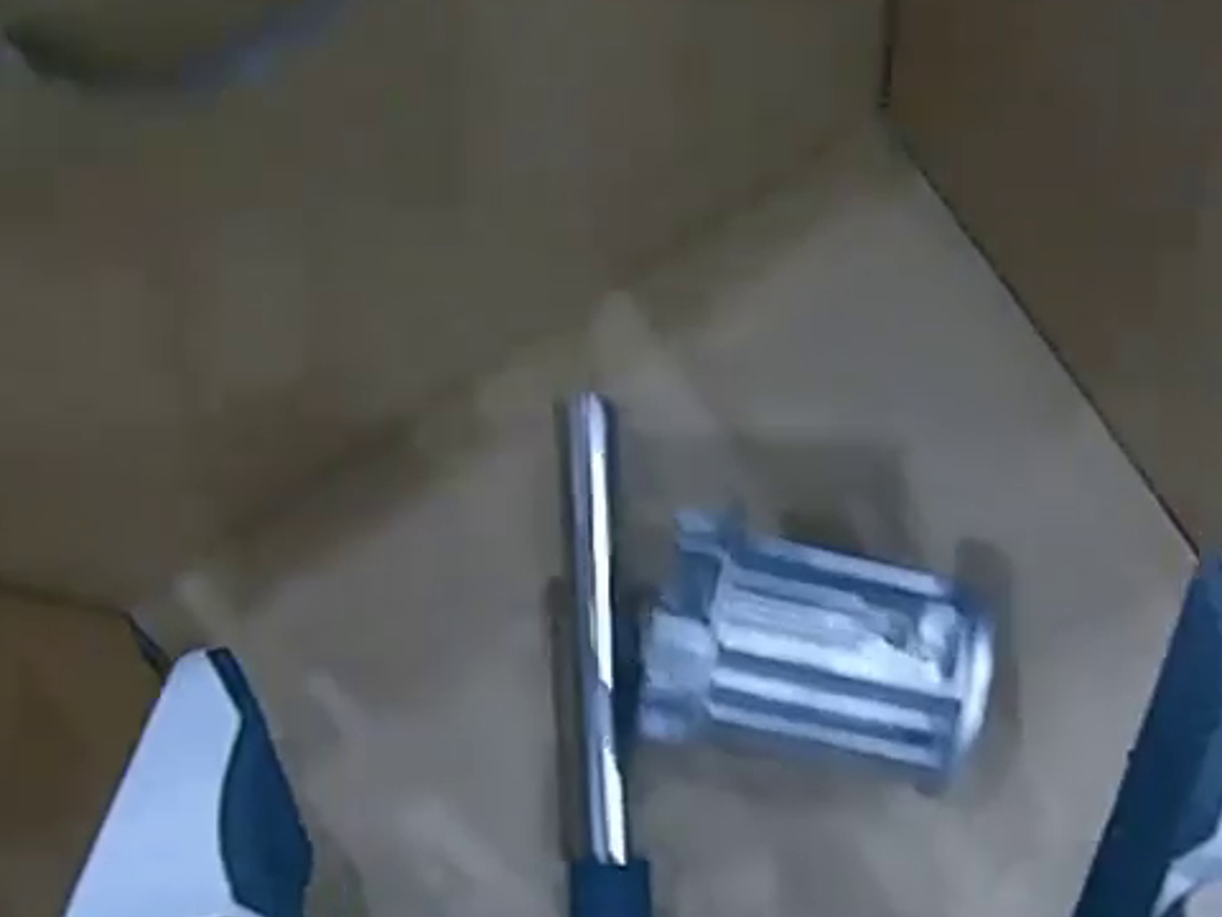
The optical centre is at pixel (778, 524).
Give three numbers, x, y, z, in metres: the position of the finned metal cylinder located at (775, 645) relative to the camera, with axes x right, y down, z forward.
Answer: (0.002, 0.013, 0.245)
